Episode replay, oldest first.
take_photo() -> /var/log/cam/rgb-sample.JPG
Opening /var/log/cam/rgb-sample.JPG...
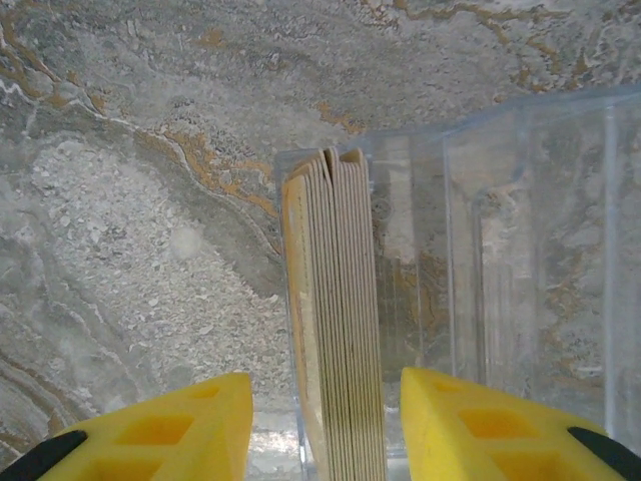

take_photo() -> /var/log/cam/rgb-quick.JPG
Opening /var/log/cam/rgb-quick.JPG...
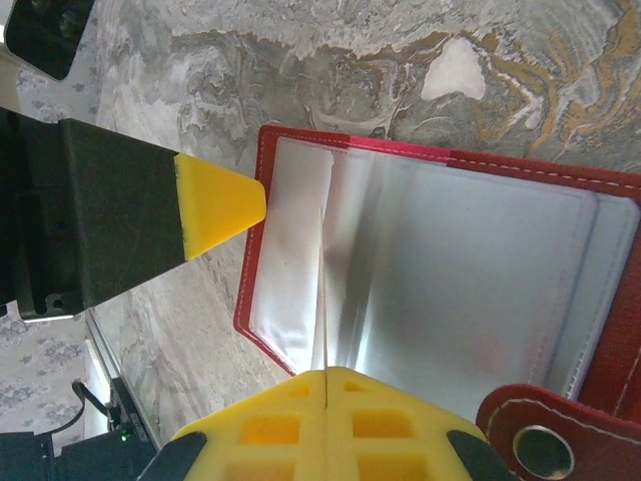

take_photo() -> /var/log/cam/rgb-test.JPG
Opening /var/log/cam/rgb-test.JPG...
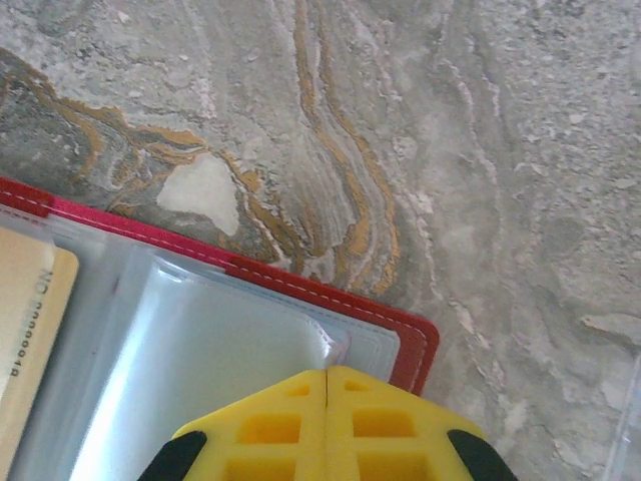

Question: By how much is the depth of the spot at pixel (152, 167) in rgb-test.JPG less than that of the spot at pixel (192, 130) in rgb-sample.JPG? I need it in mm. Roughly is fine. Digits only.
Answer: 44

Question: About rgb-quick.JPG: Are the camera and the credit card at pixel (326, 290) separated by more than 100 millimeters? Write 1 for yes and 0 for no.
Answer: 1

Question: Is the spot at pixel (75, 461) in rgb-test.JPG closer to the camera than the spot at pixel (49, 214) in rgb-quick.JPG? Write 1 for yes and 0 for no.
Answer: 1

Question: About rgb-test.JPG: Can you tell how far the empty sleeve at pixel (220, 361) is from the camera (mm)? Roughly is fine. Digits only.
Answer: 94

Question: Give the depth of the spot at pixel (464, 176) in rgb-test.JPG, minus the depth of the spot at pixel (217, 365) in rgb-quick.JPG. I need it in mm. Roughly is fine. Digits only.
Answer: -144

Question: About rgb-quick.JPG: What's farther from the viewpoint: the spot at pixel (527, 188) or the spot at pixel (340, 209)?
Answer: spot at pixel (340, 209)

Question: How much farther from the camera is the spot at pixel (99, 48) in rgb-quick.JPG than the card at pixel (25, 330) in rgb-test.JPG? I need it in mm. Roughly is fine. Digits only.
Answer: 392

